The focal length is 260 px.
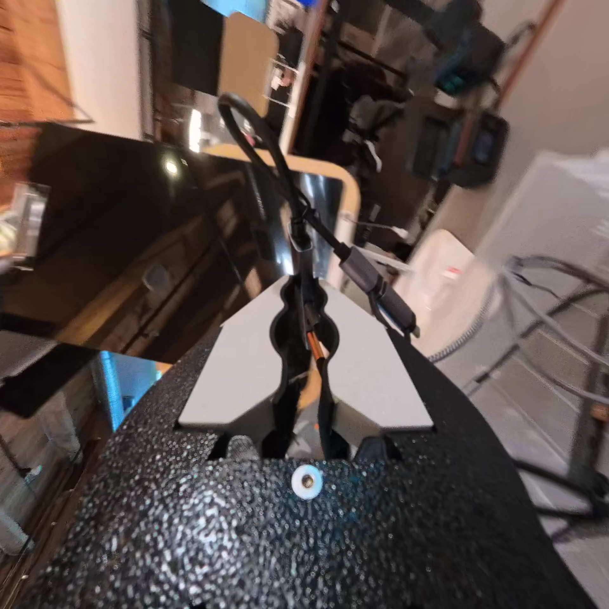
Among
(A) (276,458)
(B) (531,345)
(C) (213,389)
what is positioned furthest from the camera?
(A) (276,458)

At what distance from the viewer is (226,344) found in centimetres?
8.7

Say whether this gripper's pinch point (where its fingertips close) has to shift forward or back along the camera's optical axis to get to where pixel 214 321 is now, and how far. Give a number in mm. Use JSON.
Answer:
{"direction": "forward", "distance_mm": 195}

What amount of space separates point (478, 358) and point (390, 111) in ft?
8.08

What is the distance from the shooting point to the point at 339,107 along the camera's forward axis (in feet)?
4.73

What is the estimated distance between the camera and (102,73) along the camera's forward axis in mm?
2721

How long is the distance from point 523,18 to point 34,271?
0.75m

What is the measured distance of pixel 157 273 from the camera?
37.0 cm

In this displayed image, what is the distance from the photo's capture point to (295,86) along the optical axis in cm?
134.0

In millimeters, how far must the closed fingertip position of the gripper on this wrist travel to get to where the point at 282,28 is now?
2656

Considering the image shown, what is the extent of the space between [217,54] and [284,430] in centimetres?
156.4

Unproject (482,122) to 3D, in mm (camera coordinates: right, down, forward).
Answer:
(212, -217, 304)

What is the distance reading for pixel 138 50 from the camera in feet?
8.73

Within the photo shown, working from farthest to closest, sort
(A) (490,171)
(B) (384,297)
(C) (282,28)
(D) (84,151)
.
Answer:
1. (C) (282,28)
2. (D) (84,151)
3. (A) (490,171)
4. (B) (384,297)

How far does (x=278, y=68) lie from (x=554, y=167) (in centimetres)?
154.3

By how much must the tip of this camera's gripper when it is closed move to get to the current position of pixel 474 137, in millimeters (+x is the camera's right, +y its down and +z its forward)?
(203, -185, 154)

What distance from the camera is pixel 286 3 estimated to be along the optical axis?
70.22 inches

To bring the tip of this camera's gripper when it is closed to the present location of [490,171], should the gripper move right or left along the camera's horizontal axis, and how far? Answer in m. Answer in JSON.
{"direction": "right", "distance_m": 0.231}

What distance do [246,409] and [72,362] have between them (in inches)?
26.15

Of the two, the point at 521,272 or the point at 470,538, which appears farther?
the point at 521,272

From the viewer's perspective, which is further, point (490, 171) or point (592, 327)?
point (490, 171)

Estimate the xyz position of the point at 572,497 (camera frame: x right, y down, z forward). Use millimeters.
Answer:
(214, 154, 204)

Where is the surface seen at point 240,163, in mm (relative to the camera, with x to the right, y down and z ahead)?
(-87, -194, 350)

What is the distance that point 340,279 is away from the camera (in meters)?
0.33

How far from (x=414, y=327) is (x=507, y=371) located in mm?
209

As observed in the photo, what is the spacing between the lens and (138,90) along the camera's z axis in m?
2.84

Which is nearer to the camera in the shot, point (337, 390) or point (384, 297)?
point (337, 390)
